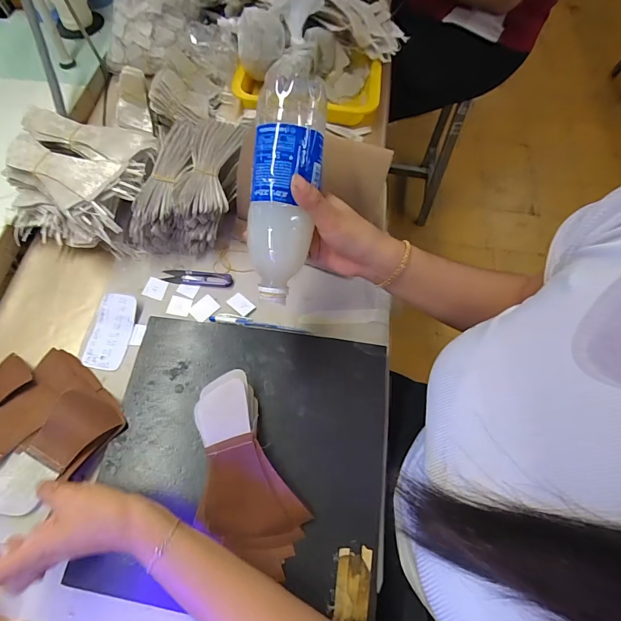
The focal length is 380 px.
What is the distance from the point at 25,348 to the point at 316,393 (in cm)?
38.5

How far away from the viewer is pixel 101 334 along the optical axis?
0.467m

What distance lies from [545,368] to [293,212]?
9.22 inches

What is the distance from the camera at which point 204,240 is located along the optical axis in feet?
1.689

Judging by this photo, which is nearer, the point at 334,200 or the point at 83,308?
the point at 334,200

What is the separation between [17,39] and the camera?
2.456 ft

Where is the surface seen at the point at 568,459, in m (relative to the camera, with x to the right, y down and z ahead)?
(0.133, 0.079, 0.213)

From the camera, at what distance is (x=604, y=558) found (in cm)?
16.6

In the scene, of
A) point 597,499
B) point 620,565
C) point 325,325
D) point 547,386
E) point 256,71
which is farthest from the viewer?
point 256,71

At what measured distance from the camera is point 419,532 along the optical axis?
0.802ft

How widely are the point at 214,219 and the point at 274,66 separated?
0.325 metres

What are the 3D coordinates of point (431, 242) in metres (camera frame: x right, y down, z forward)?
(0.447, -0.256, 1.522)

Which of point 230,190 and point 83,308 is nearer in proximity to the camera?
point 83,308

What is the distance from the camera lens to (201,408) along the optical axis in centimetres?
38.5

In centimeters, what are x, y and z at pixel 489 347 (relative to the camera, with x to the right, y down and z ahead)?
(12.9, 2.8, 29.7)

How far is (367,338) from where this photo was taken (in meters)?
0.510

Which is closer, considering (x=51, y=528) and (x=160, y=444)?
(x=51, y=528)

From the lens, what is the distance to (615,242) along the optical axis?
257mm

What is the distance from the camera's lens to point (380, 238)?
1.267 feet

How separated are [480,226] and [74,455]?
156.1cm

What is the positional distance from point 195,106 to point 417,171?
1063 millimetres

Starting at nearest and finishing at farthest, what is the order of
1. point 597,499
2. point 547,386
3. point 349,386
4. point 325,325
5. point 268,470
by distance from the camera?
1. point 597,499
2. point 547,386
3. point 268,470
4. point 349,386
5. point 325,325

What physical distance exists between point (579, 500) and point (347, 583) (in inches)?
10.16
